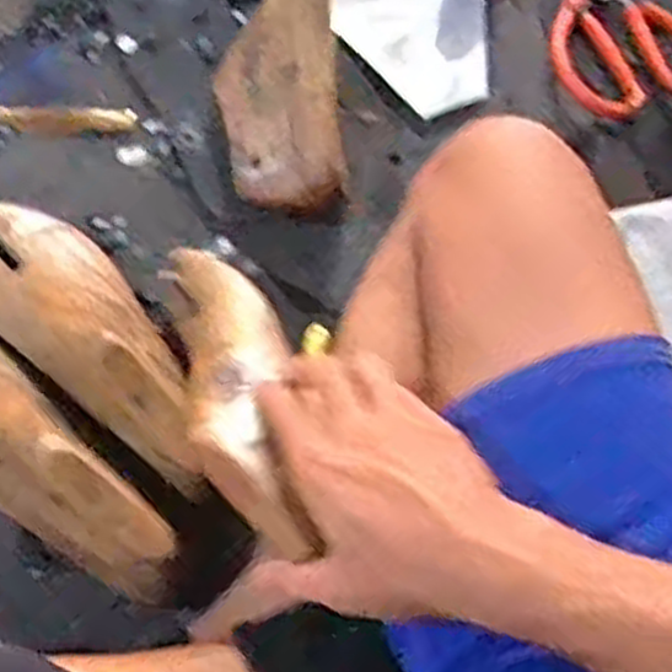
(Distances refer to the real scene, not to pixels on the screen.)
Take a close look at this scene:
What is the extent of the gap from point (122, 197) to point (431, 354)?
0.243 m

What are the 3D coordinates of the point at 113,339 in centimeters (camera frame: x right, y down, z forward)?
(-12.6, 0.2, 52.0)

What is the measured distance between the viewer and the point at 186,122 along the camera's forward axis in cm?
64.9

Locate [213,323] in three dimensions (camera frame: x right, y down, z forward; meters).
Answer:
(-0.074, -0.007, 0.557)

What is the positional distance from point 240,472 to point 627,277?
0.238 meters

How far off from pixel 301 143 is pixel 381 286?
122 millimetres

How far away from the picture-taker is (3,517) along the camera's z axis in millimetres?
554

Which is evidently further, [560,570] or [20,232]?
[20,232]

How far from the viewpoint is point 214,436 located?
0.494 m

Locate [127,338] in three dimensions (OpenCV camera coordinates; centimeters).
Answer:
(-12.1, 0.1, 53.1)

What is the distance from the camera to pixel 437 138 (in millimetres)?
677

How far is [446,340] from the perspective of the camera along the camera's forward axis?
1.776ft

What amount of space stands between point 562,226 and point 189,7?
0.318m

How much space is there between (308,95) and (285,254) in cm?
10.6

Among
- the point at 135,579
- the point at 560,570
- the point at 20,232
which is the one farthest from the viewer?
the point at 20,232

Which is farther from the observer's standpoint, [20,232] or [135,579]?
[20,232]

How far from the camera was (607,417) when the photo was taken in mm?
499

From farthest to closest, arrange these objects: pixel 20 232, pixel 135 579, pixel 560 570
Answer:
1. pixel 20 232
2. pixel 135 579
3. pixel 560 570

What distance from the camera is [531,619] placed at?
399 millimetres

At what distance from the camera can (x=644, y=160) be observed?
2.266 feet

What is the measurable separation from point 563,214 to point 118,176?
290 mm

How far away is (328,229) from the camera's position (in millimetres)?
636
